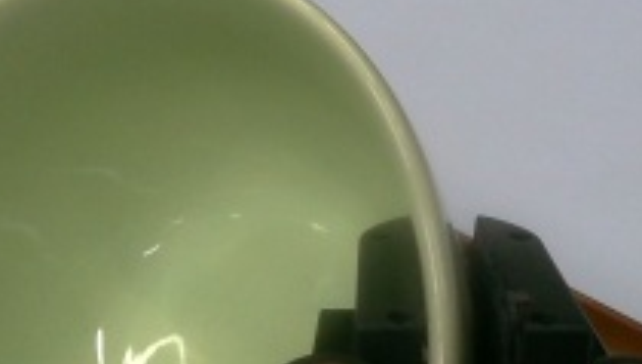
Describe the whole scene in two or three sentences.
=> A robot's dark gripper is holding the rim of a glossy green bowl, with one finger inside the bowl and the other outside. The background is a plain pale grey surface, and a bit of something orange-brown shows at the right edge.
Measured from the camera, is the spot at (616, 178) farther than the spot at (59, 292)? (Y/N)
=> Y
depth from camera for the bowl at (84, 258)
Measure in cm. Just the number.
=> 17.7
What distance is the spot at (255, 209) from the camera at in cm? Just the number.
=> 17.1
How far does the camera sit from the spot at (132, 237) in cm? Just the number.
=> 17.8
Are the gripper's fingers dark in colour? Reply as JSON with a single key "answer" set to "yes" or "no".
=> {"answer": "yes"}
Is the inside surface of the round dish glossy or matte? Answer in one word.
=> Glossy
